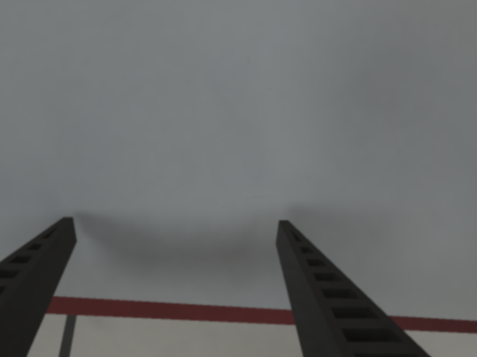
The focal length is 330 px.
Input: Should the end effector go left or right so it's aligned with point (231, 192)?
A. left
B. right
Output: B
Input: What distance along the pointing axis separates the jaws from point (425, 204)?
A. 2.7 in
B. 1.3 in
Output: B
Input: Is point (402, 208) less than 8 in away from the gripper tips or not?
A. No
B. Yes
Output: B
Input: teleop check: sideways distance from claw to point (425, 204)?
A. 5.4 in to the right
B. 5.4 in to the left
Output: A
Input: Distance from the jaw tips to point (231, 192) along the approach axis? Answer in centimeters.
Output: 1.5 cm
